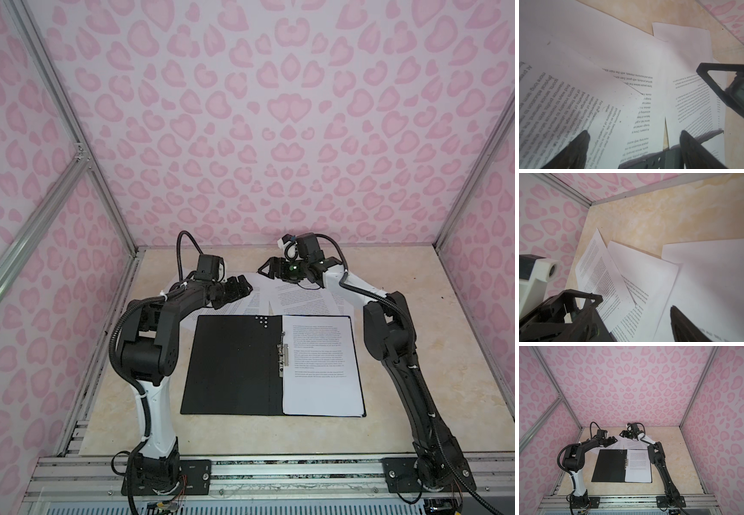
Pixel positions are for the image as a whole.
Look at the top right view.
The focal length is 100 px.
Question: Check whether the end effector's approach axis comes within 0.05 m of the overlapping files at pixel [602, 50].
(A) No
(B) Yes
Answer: (A) No

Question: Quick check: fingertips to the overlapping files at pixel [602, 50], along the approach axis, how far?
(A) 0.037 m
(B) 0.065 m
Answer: (B) 0.065 m

